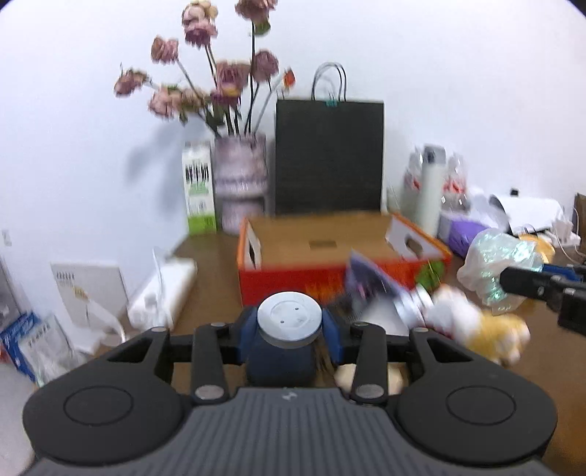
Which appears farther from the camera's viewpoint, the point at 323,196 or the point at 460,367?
the point at 323,196

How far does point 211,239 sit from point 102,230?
48.5 cm

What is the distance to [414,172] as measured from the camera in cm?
67.9

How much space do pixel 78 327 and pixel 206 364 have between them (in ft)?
4.43

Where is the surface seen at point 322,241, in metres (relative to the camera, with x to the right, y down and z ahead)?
(0.066, -0.008, 0.580)

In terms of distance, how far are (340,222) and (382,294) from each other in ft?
0.92

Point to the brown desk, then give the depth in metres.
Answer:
(205, 289), 0.426 metres

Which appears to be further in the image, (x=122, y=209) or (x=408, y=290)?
(x=122, y=209)

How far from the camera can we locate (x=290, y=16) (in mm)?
539

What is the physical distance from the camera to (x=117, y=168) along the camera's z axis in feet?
2.30

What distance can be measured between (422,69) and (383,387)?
823mm

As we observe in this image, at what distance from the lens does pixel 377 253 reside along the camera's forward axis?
54.9cm

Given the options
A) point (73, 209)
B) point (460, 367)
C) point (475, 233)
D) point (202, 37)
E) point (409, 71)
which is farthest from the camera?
point (73, 209)

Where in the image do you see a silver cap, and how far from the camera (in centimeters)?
(289, 320), 12.9 centimeters

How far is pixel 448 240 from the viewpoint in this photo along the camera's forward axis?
0.56 m

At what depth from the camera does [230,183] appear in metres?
0.60

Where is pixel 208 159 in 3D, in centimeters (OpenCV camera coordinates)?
(-19.5, -20.5, 60.9)

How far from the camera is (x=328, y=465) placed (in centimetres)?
3.7

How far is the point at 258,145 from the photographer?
58.9cm
